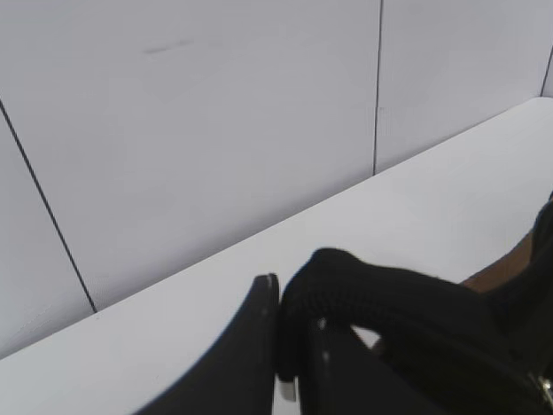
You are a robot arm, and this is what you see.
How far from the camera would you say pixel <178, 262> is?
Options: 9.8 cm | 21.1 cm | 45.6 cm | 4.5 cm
45.6 cm

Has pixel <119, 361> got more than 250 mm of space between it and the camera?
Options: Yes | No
Yes

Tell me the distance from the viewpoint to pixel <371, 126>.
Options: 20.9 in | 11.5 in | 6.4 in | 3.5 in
20.9 in

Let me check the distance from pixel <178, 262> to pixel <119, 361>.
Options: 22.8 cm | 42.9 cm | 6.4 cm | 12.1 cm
12.1 cm

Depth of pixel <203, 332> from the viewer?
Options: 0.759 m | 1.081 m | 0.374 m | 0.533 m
0.374 m

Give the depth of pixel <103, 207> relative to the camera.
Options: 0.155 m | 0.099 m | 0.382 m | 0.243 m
0.382 m

